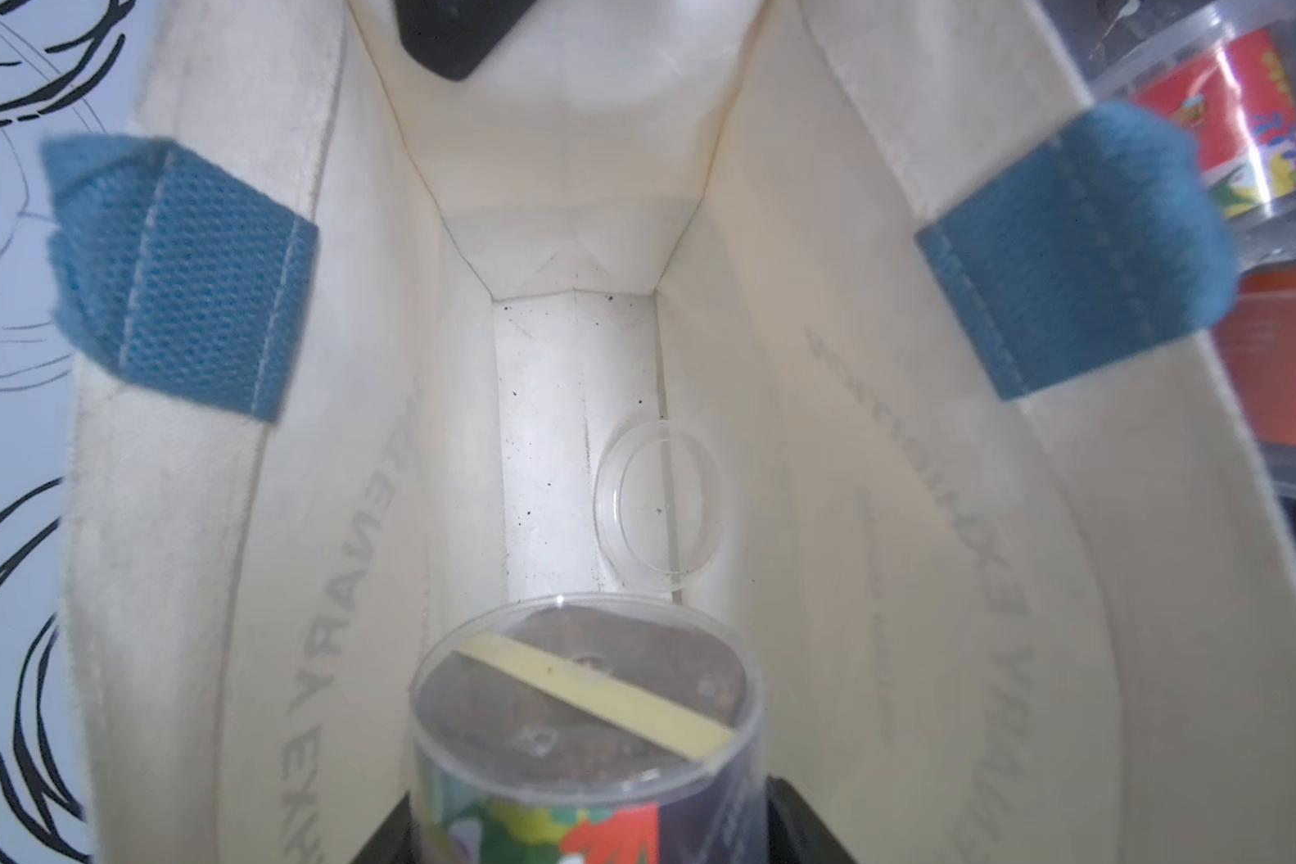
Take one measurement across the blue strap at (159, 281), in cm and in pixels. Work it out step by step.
Actual size ≈ 3.6 cm
Edges: (131, 382), (195, 155)
Size in the image = √((195 − 131)² + (382 − 155)²) = 236 px
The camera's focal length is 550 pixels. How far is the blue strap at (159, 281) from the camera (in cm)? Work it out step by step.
Distance = focal length × actual size ÷ size in the image = 550 × 3.6 ÷ 236 = 8.4 cm
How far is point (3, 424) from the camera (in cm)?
32.2
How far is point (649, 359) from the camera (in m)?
0.305
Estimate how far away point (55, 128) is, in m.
0.344
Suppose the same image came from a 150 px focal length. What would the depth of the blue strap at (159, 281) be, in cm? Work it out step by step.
Distance = focal length × actual size ÷ size in the image = 150 × 3.6 ÷ 236 = 2.3 cm
